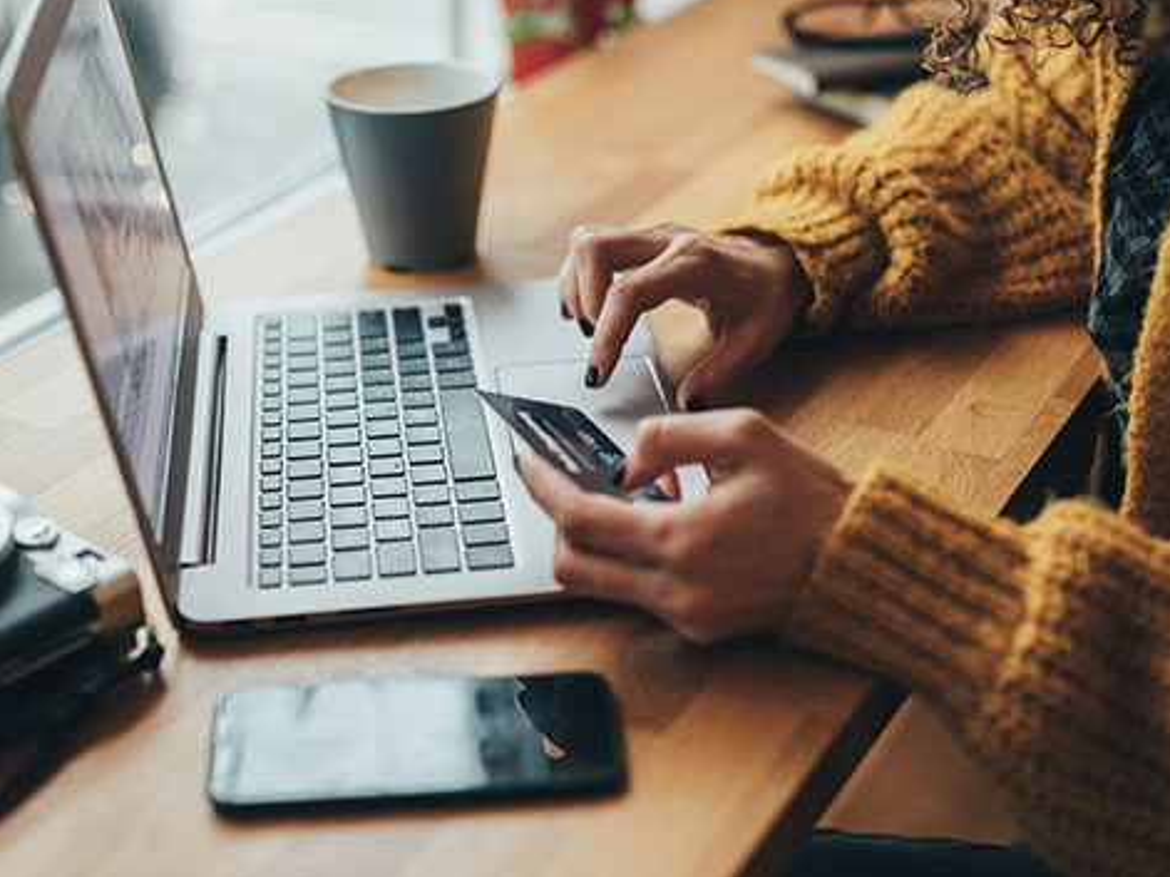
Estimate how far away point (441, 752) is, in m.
0.538
